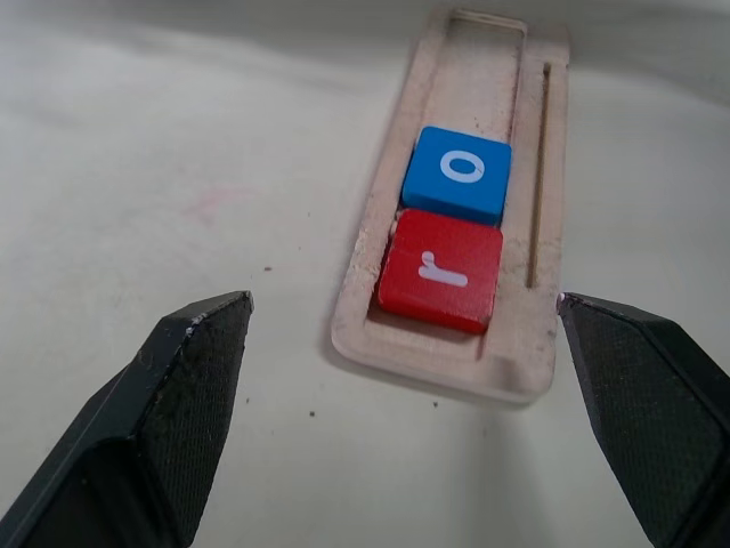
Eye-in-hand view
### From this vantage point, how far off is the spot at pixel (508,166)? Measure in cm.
15

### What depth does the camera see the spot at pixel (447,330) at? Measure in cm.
12

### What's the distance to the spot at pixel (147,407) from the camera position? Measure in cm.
6

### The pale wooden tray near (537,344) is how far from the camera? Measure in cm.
12

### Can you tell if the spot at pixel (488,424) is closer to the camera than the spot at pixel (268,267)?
yes

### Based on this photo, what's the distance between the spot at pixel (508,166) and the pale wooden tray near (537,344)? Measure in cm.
6

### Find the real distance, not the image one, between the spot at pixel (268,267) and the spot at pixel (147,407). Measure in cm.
8

